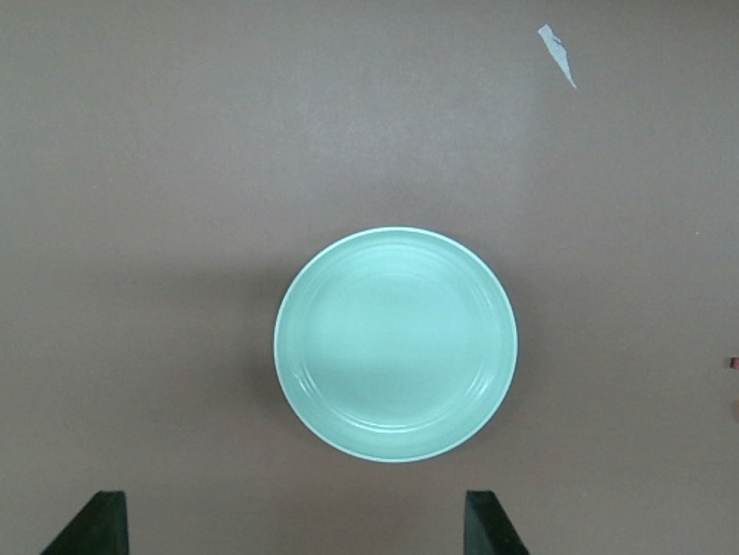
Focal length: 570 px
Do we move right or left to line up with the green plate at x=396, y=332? Right
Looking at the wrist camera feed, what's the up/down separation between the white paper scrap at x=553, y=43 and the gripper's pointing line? Up: 22.8 centimeters
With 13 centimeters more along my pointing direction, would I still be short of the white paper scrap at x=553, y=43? Yep
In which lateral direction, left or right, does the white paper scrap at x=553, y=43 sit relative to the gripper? Right
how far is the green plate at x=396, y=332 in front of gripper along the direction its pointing Roughly 31.9 centimeters
